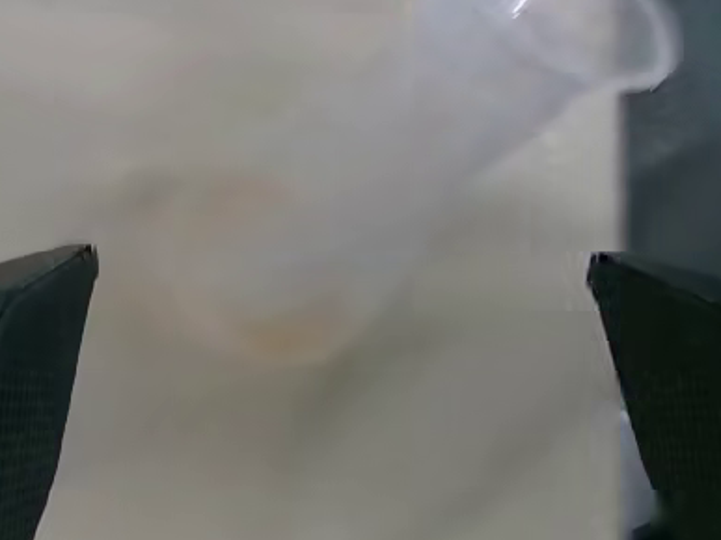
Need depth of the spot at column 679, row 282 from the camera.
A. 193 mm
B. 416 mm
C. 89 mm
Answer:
C. 89 mm
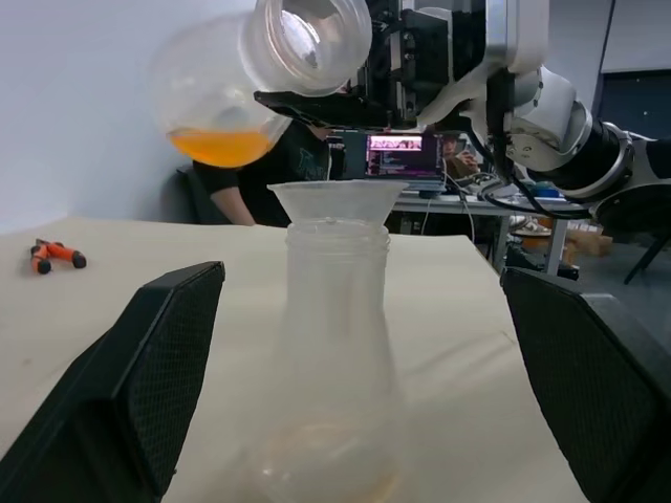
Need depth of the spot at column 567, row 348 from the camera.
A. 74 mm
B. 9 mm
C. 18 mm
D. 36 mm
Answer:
A. 74 mm
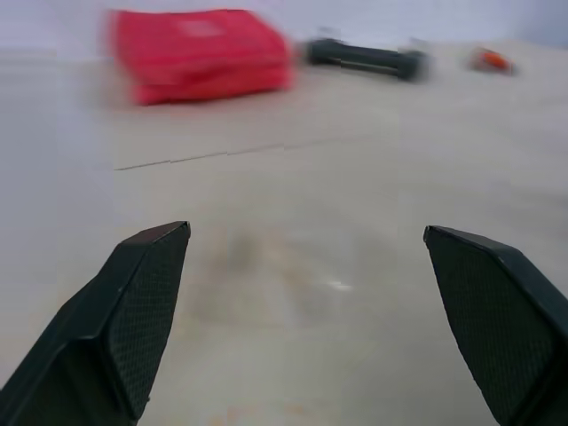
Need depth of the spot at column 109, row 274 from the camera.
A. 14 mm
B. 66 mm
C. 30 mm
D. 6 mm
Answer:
B. 66 mm
